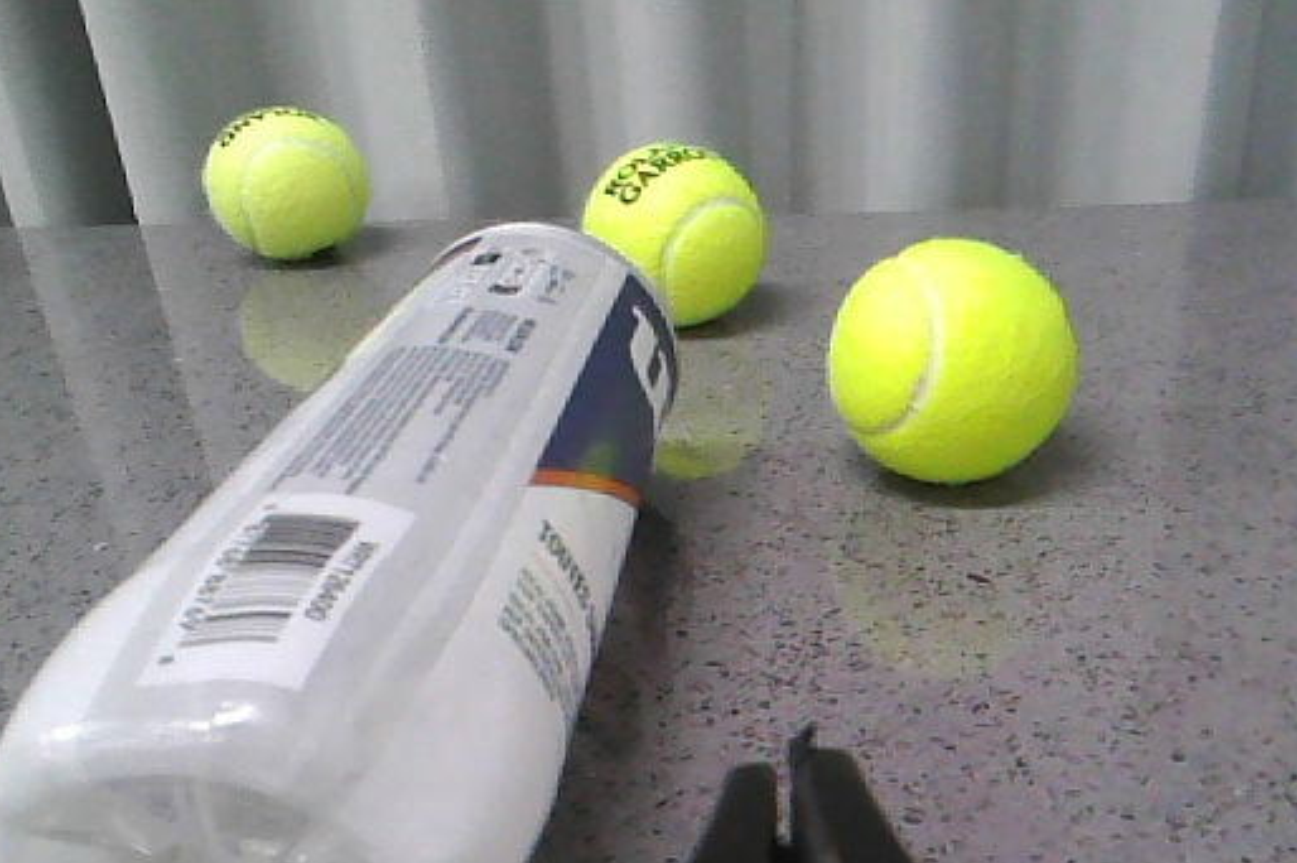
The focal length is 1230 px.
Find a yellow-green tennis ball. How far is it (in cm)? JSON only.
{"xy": [286, 175], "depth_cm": 54.4}
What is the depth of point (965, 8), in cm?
60.3
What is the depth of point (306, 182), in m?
0.550
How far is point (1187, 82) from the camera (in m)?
0.616
